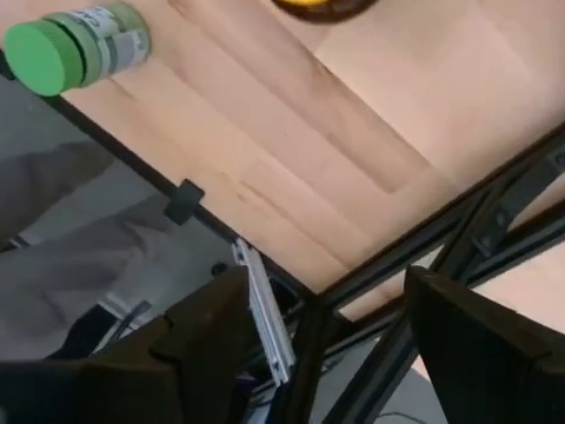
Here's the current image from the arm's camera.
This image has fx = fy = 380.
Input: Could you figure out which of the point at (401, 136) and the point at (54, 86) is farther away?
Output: The point at (401, 136)
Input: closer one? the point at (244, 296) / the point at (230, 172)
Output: The point at (244, 296)
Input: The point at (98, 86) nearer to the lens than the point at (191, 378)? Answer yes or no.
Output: No
